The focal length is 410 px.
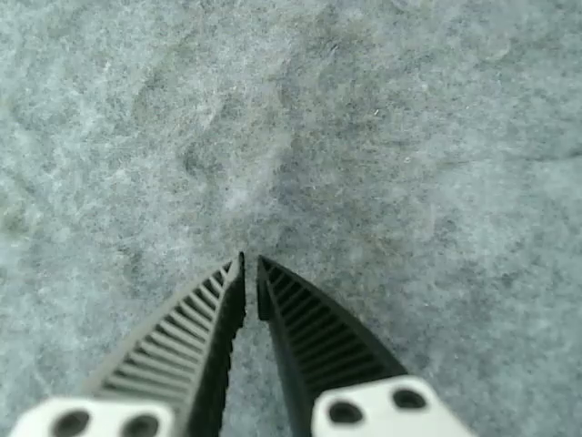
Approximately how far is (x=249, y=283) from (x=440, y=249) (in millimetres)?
67

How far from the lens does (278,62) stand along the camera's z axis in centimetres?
15.9

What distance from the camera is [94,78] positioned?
0.158 m

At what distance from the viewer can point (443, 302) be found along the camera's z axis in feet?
0.453

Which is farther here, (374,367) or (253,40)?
(253,40)

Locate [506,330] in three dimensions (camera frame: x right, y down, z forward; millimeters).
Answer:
(71, 36, 136)

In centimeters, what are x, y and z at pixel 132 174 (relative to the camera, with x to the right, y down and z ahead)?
(-5.7, -1.7, 15.0)

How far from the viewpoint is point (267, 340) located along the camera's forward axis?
5.35 inches

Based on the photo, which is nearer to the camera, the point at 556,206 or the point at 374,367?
the point at 374,367

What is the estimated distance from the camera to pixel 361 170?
0.487 ft

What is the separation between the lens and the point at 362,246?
0.467 ft

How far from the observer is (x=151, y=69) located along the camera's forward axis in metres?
0.159

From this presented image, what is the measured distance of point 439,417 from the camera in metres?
0.069

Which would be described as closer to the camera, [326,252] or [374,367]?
[374,367]

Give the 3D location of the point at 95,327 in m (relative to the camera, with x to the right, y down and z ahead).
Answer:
(-0.065, 0.036, 0.138)

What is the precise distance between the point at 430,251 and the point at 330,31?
3.66 inches

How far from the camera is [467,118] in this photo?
0.153 meters

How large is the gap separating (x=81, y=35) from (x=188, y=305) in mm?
122

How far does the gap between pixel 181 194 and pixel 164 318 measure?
5.7 centimetres

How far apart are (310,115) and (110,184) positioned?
0.077m

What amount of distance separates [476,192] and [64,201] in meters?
0.147
